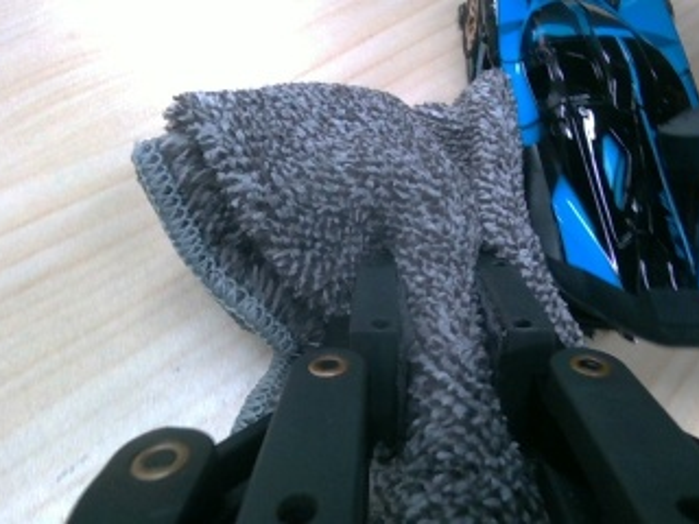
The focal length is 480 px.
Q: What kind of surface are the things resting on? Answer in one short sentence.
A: They are on a light surface with a wood grain.
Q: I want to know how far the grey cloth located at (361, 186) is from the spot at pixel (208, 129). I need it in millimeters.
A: roughly 29 mm
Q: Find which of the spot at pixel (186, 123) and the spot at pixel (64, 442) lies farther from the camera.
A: the spot at pixel (64, 442)
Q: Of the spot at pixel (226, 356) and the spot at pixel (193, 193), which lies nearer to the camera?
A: the spot at pixel (193, 193)
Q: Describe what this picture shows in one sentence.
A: A black robotic gripper is holding a fluffy grey cloth, with a shiny blue and black object beside it on a pale wood-grain surface.
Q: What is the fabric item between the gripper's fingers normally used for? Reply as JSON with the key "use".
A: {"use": "wiping and cleaning surfaces"}
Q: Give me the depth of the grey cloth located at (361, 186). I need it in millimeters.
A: roughly 84 mm
